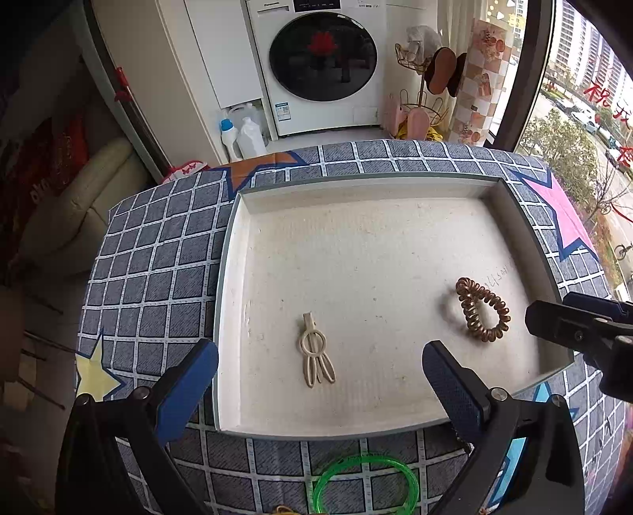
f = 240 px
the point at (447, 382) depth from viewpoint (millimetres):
78
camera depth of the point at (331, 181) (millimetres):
218
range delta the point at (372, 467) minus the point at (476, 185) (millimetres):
-83
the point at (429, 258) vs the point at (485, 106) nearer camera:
point at (429, 258)
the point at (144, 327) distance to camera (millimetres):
200
